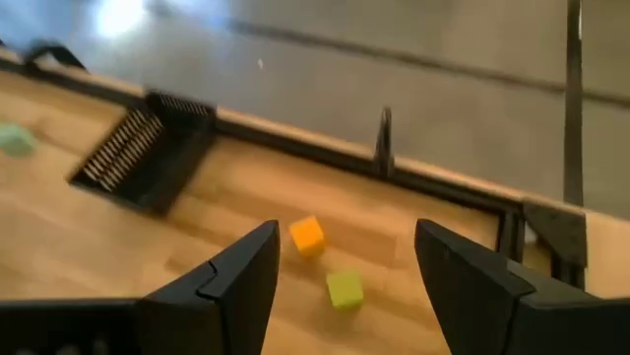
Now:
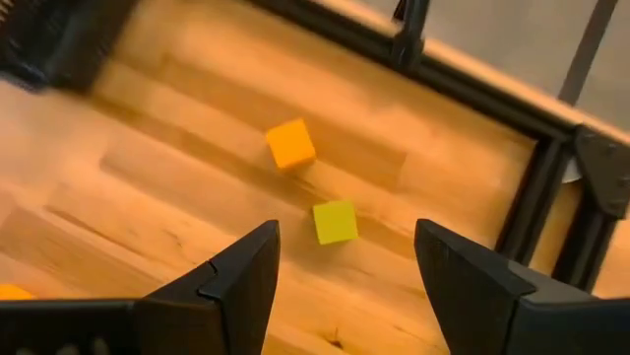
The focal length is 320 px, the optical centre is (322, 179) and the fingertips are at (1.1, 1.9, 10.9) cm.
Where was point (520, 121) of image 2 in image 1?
[479, 203]
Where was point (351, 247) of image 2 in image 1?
[363, 315]
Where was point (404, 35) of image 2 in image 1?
[378, 156]
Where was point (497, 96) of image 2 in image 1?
[455, 187]
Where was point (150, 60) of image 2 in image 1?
[209, 192]
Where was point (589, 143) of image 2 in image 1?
[536, 212]
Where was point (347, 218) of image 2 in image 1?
[354, 283]
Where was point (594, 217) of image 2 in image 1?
[562, 267]
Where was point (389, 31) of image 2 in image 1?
[368, 155]
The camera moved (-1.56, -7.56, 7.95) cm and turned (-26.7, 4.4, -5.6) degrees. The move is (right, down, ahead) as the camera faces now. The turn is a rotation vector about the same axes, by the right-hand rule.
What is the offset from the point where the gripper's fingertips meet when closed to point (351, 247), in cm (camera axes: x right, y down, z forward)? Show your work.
Match in image 1: (363, 315)
Lens distortion: small
Corrected for the turn = (363, 315) rotated by (26.7, -4.4, 5.6) degrees = (330, 160)
Shift in y = 160 − 247 = -87 px
Pixels from centre = 160 − 179 = -19 px
Depth = (focal length × move down − pixels from centre × move ahead) ÷ shift = (320 × (-7.56) − (-19) × 7.95) ÷ (-87) = (-2419.2 − (-151.05)) ÷ (-87) = -2268.15 ÷ (-87) = 26.1 cm
Right of the camera = (x − centre x) × depth ÷ focal length = (351 − 322) × 26.1 ÷ 320 = 2.4 cm
Down from the camera = (y − centre y) × depth ÷ focal length = (247 − 179) × 26.1 ÷ 320 = 5.5 cm
Offset = (right, down, depth) − fingertips = (2.4, 5.5, 26.1) − (1.1, 1.9, 10.9) = (1.3, 3.6, 15.2) cm
Between the fingers? no
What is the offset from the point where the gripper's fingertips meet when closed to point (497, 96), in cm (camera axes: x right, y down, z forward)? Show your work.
Match in image 1: (455, 187)
Lens distortion: small
Corrected for the turn = (455, 187) rotated by (26.7, -4.4, 5.6) degrees = (444, 44)
Shift in x = 444 − 497 = -53 px
Pixels from centre = 444 − 322 = 122 px
Depth = (focal length × move right − pixels from centre × move ahead) ÷ shift = (320 × (-1.56) − 122 × 7.95) ÷ (-53) = (-499.2 − 969.9) ÷ (-53) = -1469.1 ÷ (-53) = 27.7 cm
Right of the camera ≈ 15.4 cm
Down from the camera ≈ -7.2 cm
Offset = (right, down, depth) − fingertips = (15.4, -7.2, 27.7) − (1.1, 1.9, 10.9) = (14.3, -9.1, 16.8) cm
Between the fingers? no
